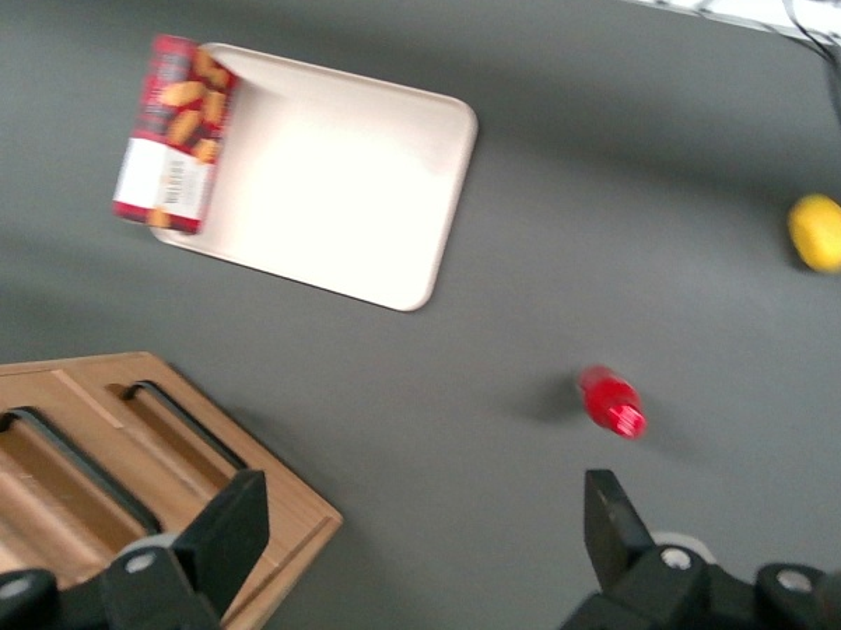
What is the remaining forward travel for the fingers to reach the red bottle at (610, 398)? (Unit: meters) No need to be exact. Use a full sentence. The remaining forward travel before the fingers are even with the red bottle at (610, 398) is 0.35m.
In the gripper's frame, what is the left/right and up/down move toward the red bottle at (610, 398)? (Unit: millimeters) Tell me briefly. It's 156mm to the right and 90mm down.
